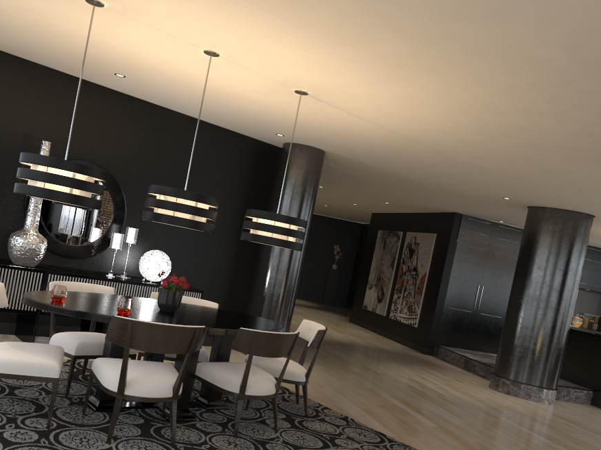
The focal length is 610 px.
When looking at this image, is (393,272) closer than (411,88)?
No

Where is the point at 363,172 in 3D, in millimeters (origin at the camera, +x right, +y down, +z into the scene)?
(917, -757, 8842)

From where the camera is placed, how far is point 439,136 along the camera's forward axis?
5.79 m

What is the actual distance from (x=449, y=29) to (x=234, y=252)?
497 centimetres

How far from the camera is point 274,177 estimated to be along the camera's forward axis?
814cm

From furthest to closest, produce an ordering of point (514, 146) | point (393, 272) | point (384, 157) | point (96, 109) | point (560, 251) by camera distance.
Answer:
point (393, 272), point (560, 251), point (384, 157), point (96, 109), point (514, 146)

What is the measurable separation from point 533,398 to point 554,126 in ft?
16.4

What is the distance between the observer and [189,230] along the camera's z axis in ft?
24.2

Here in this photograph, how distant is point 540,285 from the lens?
27.9ft

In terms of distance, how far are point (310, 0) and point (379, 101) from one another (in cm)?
177

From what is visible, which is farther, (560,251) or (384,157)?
(560,251)

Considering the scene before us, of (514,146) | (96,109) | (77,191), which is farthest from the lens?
(96,109)

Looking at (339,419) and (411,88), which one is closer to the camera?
(411,88)

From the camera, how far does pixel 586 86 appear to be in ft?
12.4

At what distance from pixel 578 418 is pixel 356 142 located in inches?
183

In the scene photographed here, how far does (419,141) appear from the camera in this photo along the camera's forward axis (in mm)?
6158

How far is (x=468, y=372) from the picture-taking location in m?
10.0

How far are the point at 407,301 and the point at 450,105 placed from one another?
7.97 meters

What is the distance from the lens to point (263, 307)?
7533 millimetres

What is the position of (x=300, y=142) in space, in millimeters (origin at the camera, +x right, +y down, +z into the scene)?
(-4, -1007, 7511)

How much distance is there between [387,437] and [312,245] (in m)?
14.2

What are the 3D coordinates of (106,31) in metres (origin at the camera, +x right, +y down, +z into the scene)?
(-1.44, -1.44, 4.65)

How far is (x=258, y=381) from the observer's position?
4406 mm
